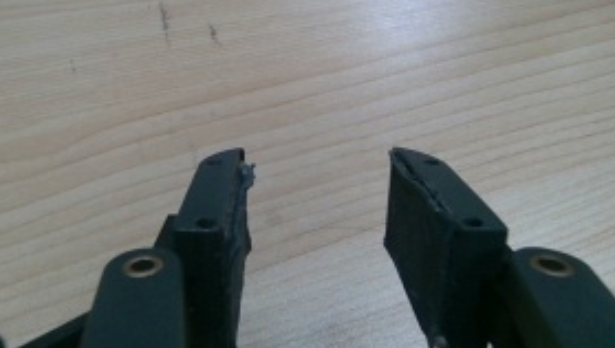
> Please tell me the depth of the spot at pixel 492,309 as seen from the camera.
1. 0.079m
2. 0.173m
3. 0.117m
1.
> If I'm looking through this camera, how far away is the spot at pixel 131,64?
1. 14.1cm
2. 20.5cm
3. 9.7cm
2.
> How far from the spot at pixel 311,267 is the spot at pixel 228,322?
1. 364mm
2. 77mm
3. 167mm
2.
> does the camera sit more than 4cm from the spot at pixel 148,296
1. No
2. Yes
2.
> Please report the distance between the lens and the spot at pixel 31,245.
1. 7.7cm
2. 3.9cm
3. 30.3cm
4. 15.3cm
4.
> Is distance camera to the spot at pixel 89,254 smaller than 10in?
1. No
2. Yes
2.
